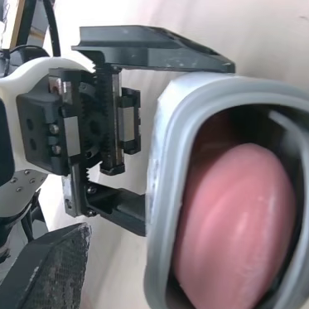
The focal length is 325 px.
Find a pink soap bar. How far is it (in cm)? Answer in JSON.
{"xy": [236, 232], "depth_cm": 6.2}
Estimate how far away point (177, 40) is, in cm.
12.2
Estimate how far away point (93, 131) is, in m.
0.17
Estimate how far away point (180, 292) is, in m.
0.08
